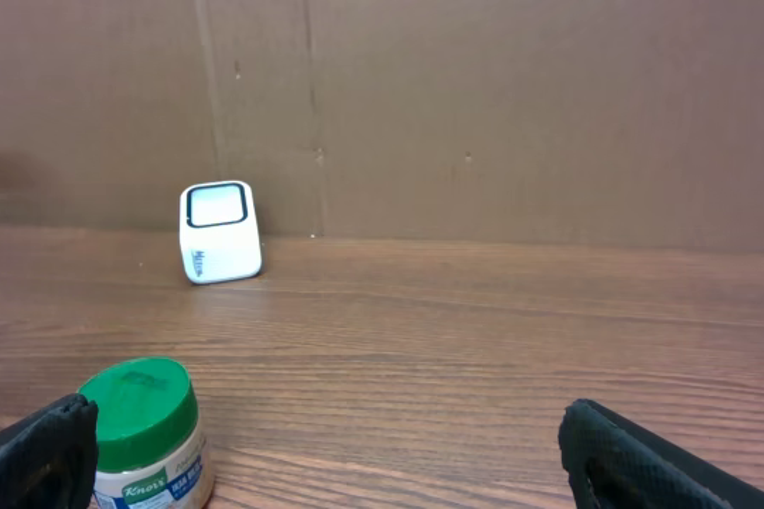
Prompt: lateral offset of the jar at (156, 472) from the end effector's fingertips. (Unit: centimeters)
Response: 10.0 cm left or so.

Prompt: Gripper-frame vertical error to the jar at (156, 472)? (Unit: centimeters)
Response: You'd move 13.6 cm down.

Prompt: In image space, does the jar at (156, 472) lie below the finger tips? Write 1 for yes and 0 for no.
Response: 1.

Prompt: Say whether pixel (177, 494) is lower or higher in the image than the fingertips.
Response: Pixel (177, 494) is lower in the image.

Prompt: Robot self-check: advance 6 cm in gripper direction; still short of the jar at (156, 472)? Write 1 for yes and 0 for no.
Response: 1

